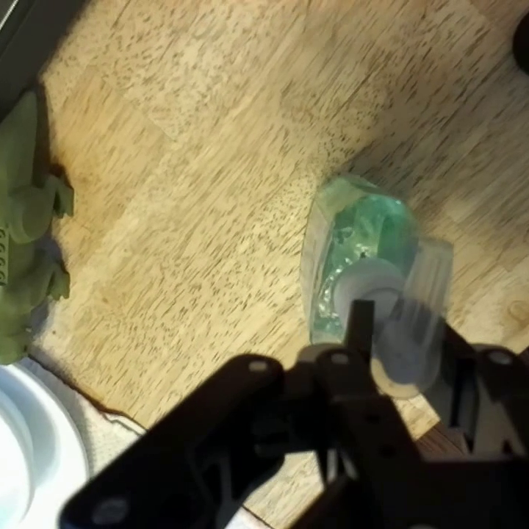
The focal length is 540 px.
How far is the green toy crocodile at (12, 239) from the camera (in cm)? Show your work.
Physical span: about 14.7 cm
Edges: (12, 109), (12, 361)
Span in the image = 361 - 109 = 252 px
Distance = focal length * physical span / span in the image = 540 * 14.7 / 252 = 31.5 cm
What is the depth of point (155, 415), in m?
0.365
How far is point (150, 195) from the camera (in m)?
0.321
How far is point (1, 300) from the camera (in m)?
0.299
